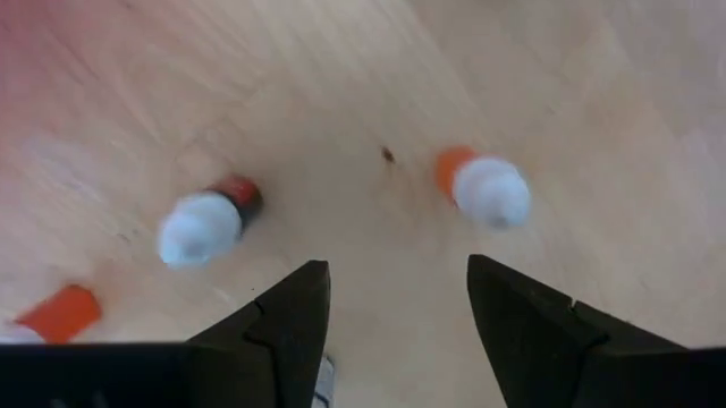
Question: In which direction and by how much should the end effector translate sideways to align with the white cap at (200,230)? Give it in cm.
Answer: left: 5.8 cm

